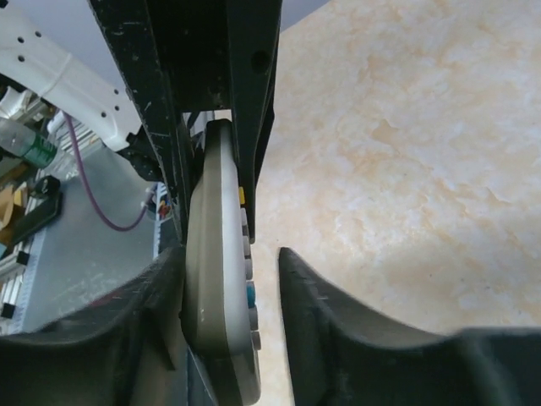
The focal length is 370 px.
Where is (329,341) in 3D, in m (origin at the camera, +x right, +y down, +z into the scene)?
(0.011, 0.027, 0.073)

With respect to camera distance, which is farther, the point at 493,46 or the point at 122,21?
the point at 493,46

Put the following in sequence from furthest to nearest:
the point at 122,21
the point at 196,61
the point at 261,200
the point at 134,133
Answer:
the point at 261,200 > the point at 134,133 > the point at 196,61 > the point at 122,21

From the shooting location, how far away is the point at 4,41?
353 mm

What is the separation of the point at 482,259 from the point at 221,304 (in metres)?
0.318

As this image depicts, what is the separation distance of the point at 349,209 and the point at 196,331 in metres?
0.358

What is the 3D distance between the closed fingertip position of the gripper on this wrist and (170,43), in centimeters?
9.5

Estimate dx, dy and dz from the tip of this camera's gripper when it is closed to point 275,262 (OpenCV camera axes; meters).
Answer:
(0.022, 0.052, 0.303)

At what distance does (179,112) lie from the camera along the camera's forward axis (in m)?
0.167

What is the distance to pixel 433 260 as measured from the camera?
36.2 centimetres

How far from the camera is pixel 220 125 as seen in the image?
17.1 cm

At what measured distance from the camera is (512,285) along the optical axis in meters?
0.322

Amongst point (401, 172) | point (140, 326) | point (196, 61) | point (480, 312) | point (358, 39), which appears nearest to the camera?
point (140, 326)

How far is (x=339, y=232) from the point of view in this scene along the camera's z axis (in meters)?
0.426

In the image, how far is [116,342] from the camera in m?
0.065

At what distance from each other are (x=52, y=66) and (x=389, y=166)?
0.398 metres

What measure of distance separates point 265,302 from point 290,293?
1.067ft

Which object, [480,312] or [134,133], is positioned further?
[134,133]

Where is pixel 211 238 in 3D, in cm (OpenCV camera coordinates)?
(-1.9, 1.1, 11.7)

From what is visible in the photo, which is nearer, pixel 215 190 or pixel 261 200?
pixel 215 190

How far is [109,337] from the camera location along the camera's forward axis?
6.3cm

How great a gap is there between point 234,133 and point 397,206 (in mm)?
296

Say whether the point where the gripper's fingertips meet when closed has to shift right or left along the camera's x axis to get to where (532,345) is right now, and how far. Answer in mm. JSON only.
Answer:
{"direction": "right", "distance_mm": 41}

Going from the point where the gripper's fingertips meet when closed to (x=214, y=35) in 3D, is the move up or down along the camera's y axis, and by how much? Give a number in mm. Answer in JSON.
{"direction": "up", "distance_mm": 94}

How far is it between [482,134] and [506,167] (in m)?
0.046

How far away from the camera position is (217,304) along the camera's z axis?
99 mm

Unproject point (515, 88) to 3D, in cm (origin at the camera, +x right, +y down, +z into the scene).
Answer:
(25.6, -12.0, 40.4)
